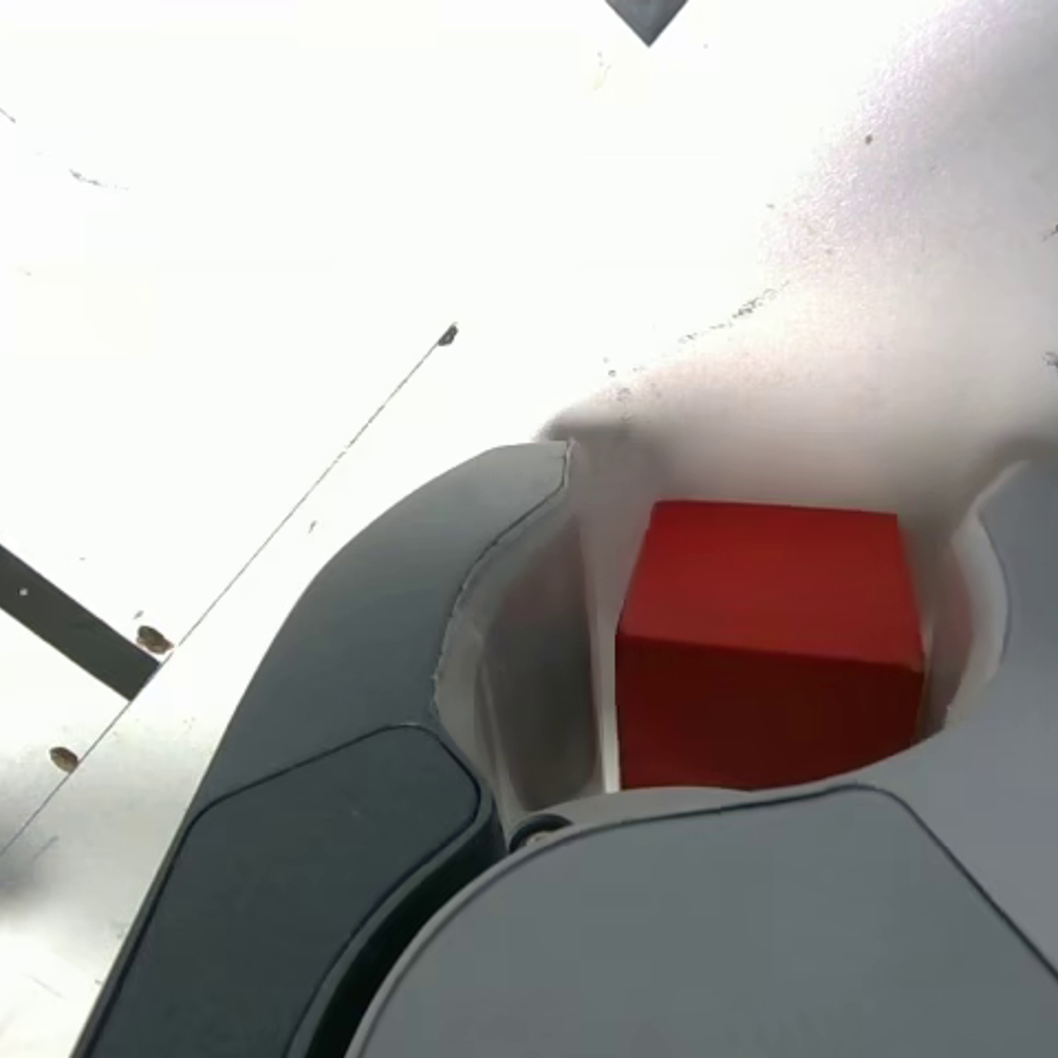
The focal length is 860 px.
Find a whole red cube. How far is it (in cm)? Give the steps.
Location: (768, 649)
Edge pixels: (616, 645), (920, 645)
Span in pixels = 920 − 616 = 304 px
Real span ≈ 3.9 cm
Depth = focal length × real span ÷ span in pixels = 860 × 3.9 ÷ 304 = 11.0 cm
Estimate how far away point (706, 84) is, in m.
0.115
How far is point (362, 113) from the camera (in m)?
0.127
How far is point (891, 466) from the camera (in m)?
0.136
